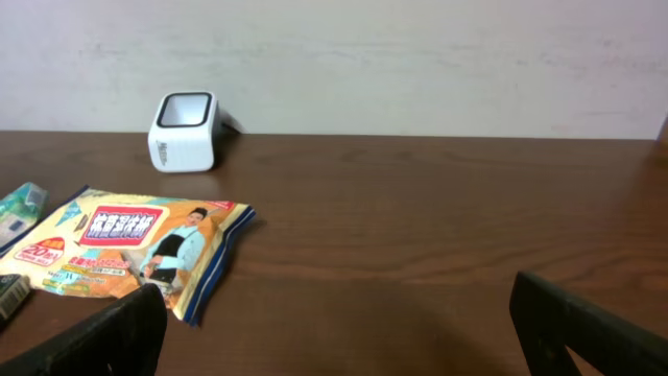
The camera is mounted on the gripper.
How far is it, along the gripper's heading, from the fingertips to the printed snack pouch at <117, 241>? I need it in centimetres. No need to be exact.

19 centimetres from the fingertips.

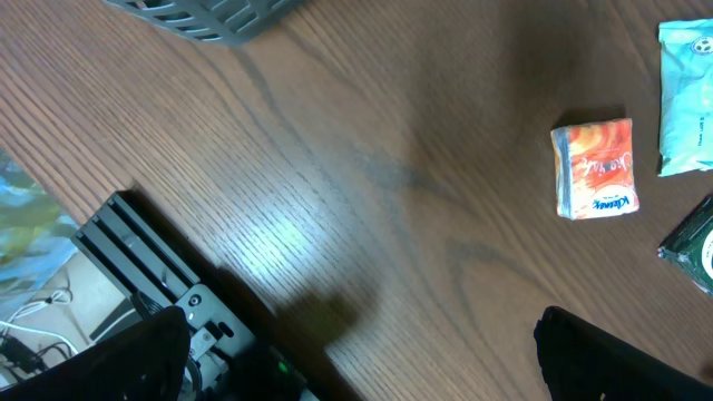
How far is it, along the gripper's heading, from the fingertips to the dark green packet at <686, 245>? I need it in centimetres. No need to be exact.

17 centimetres from the fingertips.

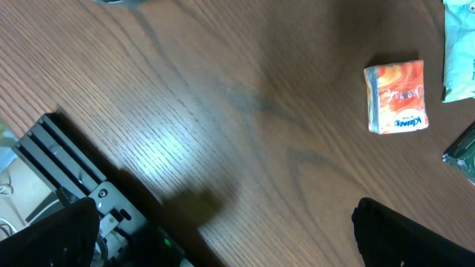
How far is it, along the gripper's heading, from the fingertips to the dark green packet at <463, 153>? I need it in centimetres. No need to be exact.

17 centimetres from the fingertips.

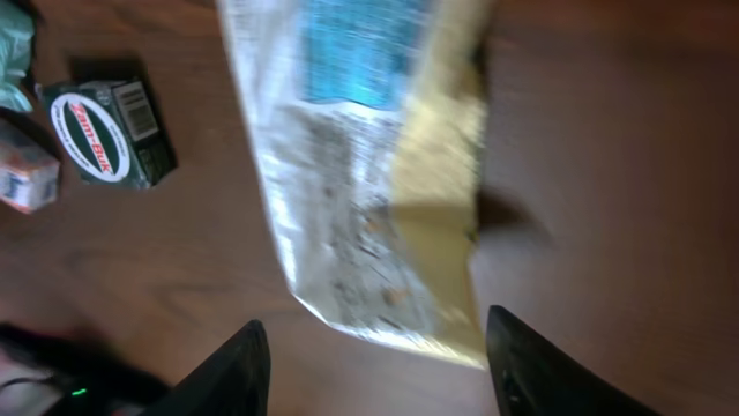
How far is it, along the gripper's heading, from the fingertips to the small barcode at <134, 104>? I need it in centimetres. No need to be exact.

15 centimetres from the fingertips.

